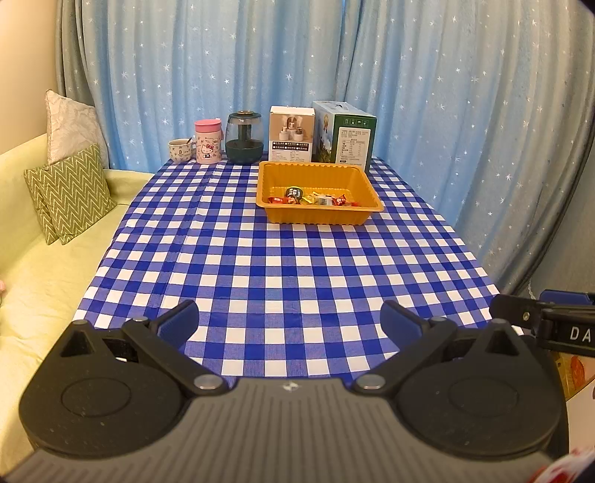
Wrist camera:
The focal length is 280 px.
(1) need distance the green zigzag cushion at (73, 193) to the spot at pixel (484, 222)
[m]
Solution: roughly 1.933 metres
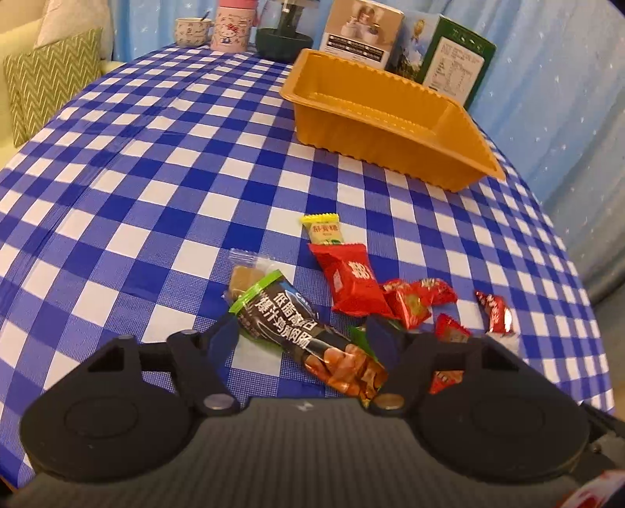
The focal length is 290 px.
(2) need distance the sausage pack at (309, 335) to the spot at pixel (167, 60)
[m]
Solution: roughly 0.557 metres
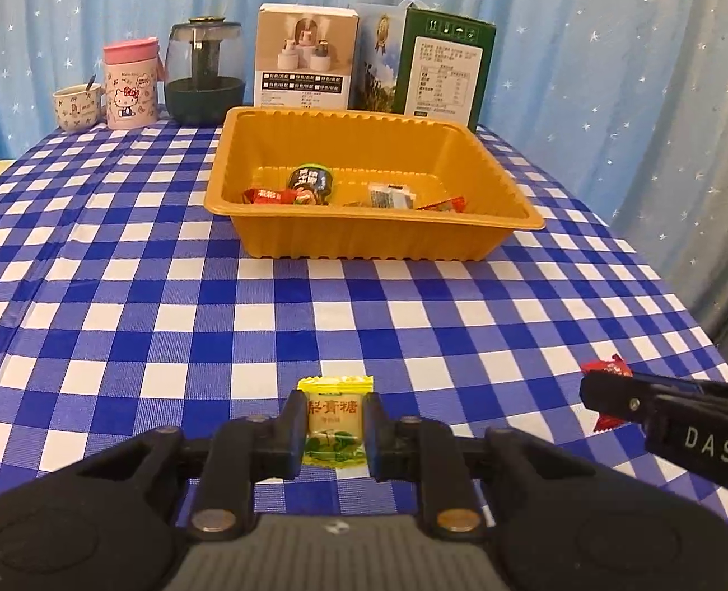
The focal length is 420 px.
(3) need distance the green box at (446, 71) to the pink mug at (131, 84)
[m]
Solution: roughly 0.452 metres
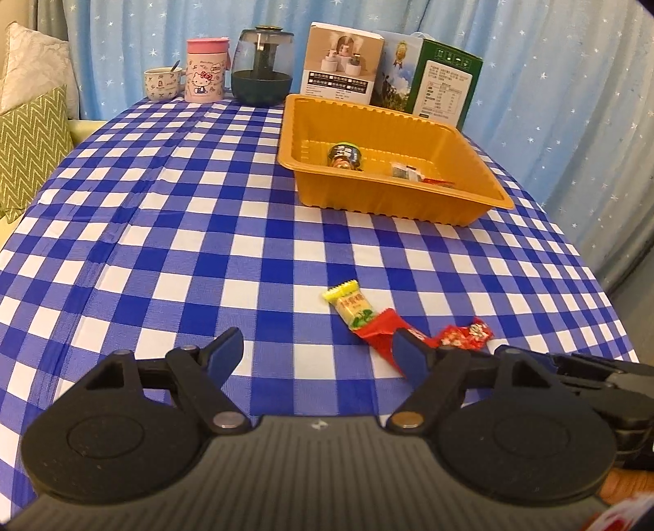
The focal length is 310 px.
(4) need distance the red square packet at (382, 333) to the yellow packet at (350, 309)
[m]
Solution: roughly 0.034 metres
